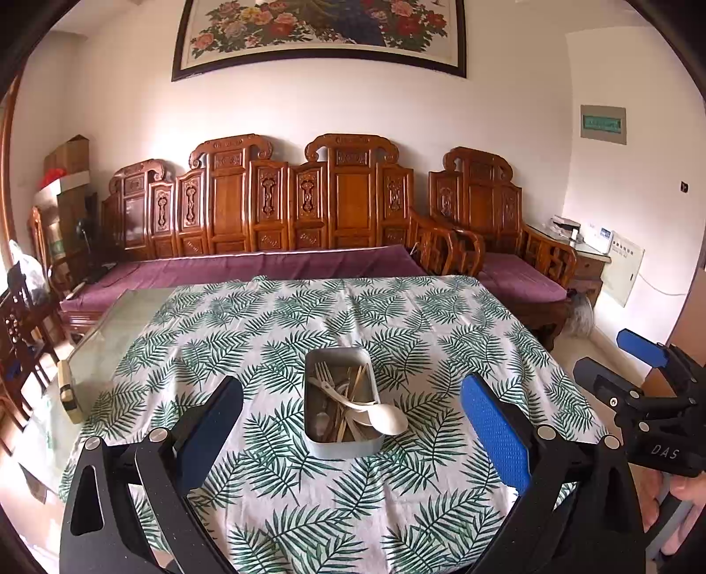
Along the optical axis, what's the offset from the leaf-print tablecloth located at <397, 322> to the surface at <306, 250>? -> Around 0.75 meters
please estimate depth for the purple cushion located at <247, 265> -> Around 1.25 meters
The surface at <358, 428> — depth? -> Around 0.41 meters
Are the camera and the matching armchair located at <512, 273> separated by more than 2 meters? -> No
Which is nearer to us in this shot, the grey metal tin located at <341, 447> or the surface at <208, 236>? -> The grey metal tin located at <341, 447>
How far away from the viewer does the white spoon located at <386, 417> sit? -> Around 0.37 meters
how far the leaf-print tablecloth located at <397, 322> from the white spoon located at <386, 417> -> Around 0.35 meters
